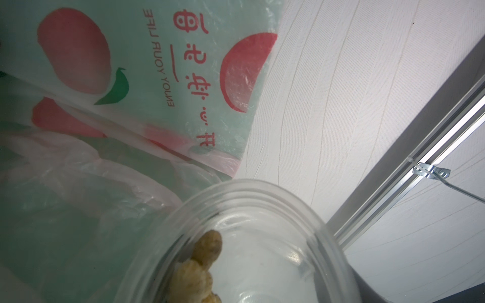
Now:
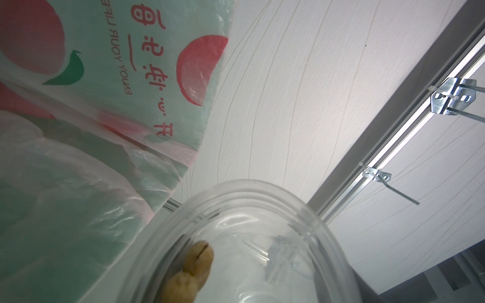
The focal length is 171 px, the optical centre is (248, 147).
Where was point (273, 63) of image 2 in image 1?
[302, 56]
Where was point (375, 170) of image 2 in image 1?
[429, 165]
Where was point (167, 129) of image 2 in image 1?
[210, 139]
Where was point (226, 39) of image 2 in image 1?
[275, 35]
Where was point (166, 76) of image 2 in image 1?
[209, 84]
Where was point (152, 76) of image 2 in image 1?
[194, 86]
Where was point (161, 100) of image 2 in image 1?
[203, 109]
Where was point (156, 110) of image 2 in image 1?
[198, 120]
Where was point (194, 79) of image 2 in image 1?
[238, 84]
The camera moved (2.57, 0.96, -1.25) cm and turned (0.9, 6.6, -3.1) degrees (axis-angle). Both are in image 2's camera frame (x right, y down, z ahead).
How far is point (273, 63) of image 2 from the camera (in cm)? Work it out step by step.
Match in image 1: (302, 56)
Lens distortion: small, but non-square pixels can throw off triangulation
Depth by eye ≈ 40.6 cm
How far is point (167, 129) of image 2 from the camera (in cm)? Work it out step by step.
Match in image 1: (210, 139)
Lens distortion: small
With the camera's turn undone = (210, 139) rotated by (-0.9, -6.6, 3.1) degrees = (189, 139)
Parallax in x = 189 - 167 = 22 px
Pixels from centre = 189 - 248 = -59 px
Depth = (focal length × move right - pixels from centre × move ahead) / parallax = (171 × 2.57 - (-59) × (-1.25)) / 22 = (439.47 - 73.75) / 22 = 365.72 / 22 = 16.6 cm
